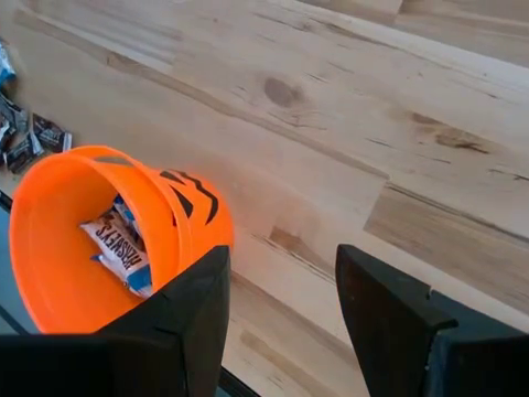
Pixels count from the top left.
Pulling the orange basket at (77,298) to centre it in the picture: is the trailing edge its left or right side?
left

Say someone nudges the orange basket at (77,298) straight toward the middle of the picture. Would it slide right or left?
right

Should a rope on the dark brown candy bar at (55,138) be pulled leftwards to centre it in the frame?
no

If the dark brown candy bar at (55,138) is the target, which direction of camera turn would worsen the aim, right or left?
right

